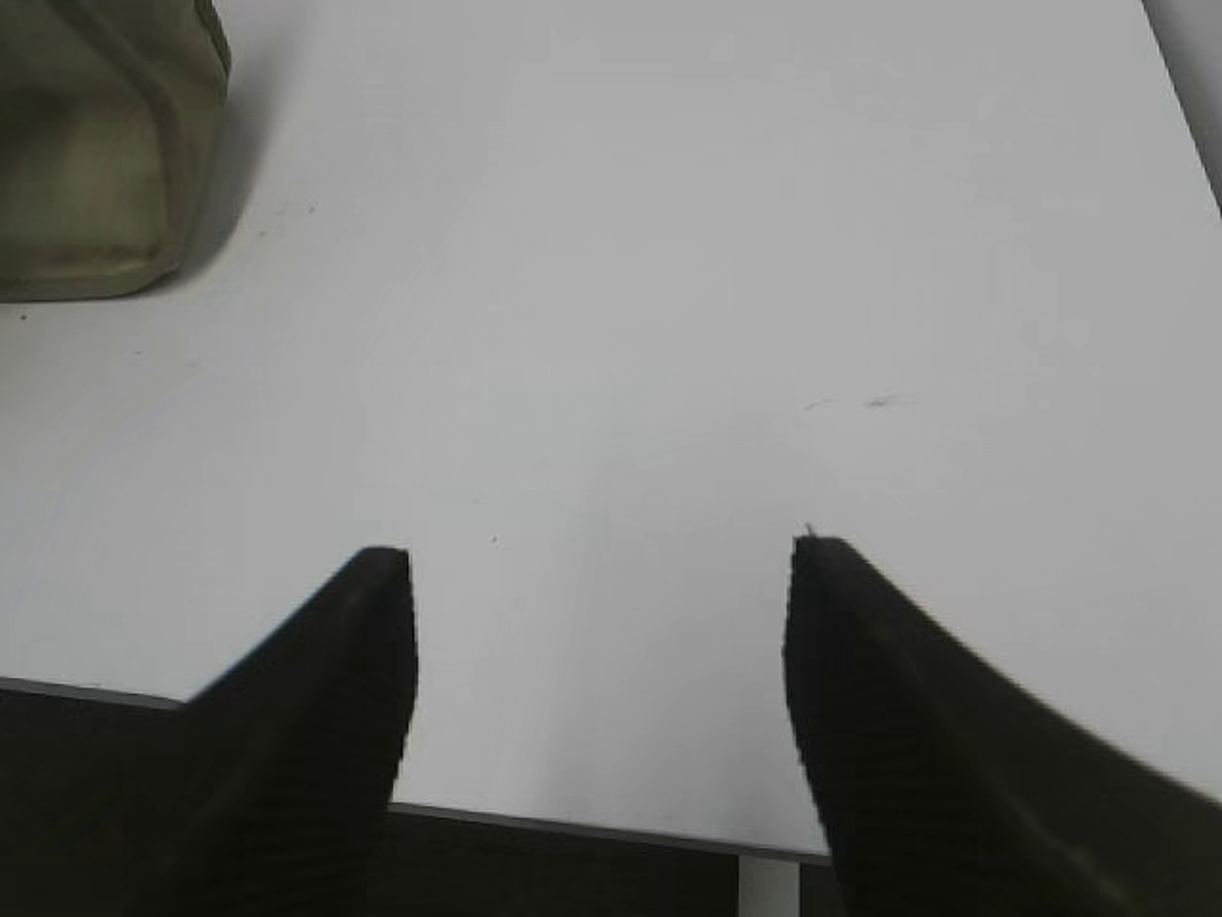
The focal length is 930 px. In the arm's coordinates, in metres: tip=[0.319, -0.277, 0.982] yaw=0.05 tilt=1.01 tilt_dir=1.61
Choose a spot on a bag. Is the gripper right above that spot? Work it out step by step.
Bag: at (105, 134)
Spot straight below the gripper: (592, 864)
Gap right in the picture: about -0.190 m
Gap up in the picture: about 0.260 m
Picture right, in the arm's axes = (cos(yaw), sin(yaw)) = (cos(0.05), sin(0.05)) = (0.999, 0.050)
Picture up, in the arm's axes = (-sin(yaw), cos(yaw)) = (-0.050, 0.999)
Move = gap right * picture right + gap up * picture up = -0.190 * (0.999, 0.050) + 0.260 * (-0.050, 0.999) = (-0.203, 0.250) m
Target = tip + move = (0.319, -0.277) + (-0.203, 0.250) = (0.116, -0.027) m
Length of the move = sqrt((-0.203)^2 + 0.250^2) = 0.322 m
Lined up (within 0.02 m)? 0.322 >= 0.02, so no
